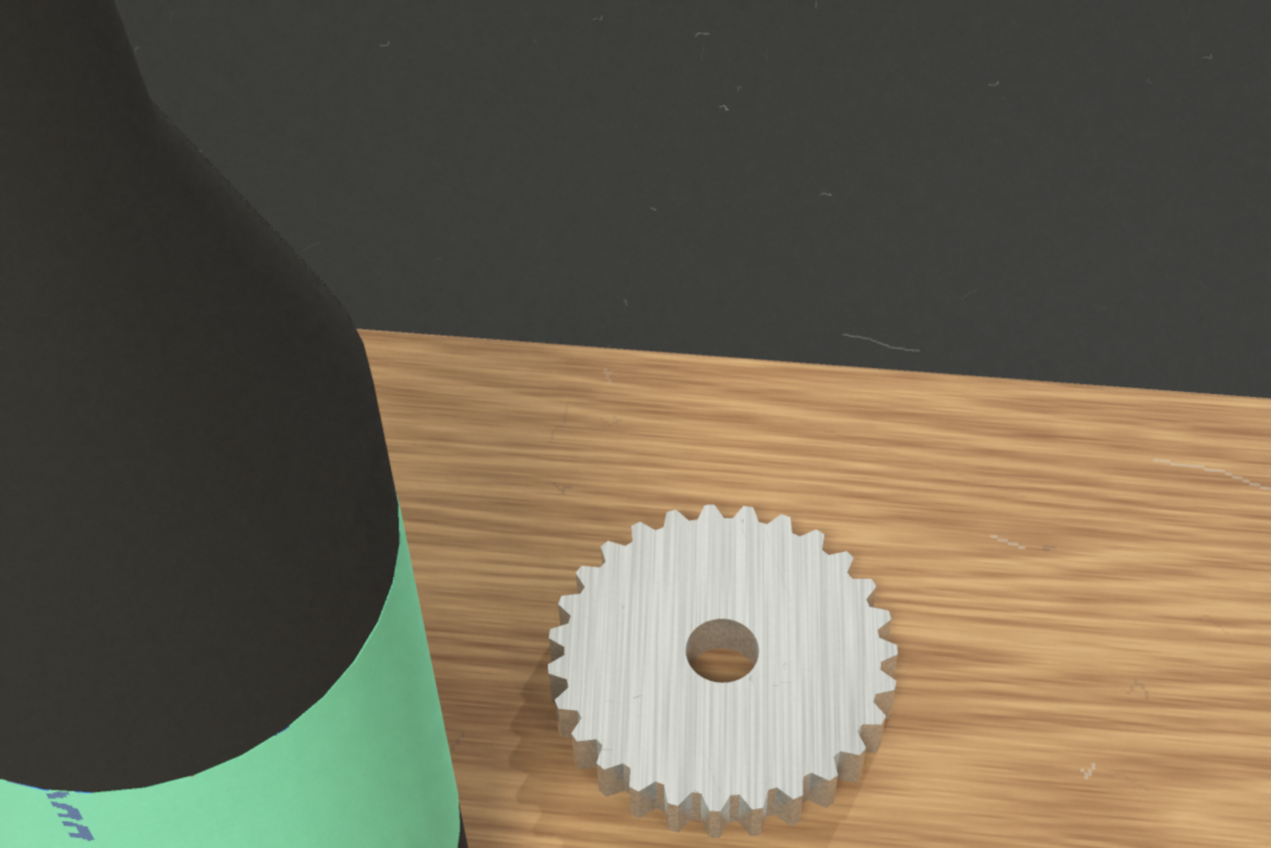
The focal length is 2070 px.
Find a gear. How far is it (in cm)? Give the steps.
Pixel: (699, 722)
Endpoints: (551, 662), (894, 681)
Apparent span = sqrt((894 - 551)^2 + (681 - 662)^2) = 344 px
Actual span: about 5.6 cm
Depth = focal length * actual span / apparent span = 2070 * 5.6 / 344 = 33.7 cm
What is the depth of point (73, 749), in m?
0.21
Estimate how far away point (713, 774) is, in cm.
32.9
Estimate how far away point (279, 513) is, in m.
0.20
